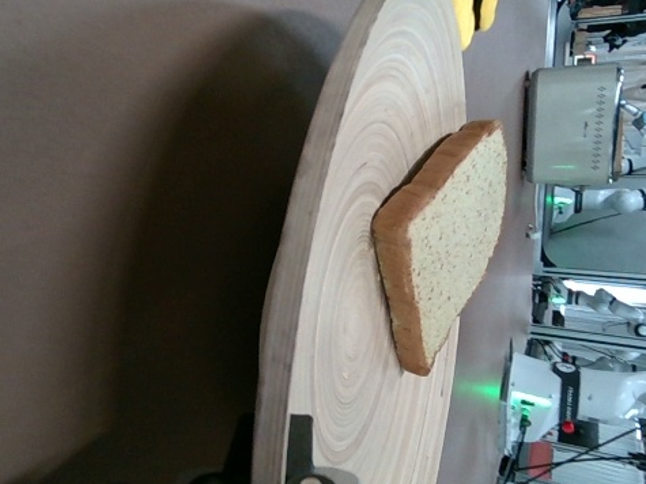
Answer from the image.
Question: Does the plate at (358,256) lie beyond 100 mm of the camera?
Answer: Yes

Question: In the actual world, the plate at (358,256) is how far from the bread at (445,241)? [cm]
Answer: 7 cm

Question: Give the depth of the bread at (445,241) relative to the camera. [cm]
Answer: 29 cm

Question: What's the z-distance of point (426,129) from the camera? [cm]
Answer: 28 cm

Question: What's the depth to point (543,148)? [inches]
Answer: 44 in

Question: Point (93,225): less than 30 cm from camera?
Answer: Yes

